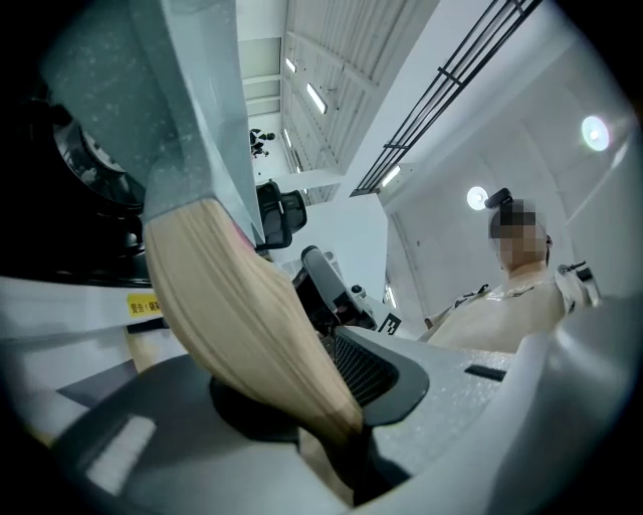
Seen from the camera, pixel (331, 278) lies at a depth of 0.6 feet.
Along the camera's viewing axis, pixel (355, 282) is 10.8 feet out.
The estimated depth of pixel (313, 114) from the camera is 10.6 feet.
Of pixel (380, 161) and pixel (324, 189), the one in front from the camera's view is pixel (380, 161).
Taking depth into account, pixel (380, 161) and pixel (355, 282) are 8.5 feet apart.
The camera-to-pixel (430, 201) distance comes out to 13.9 feet.
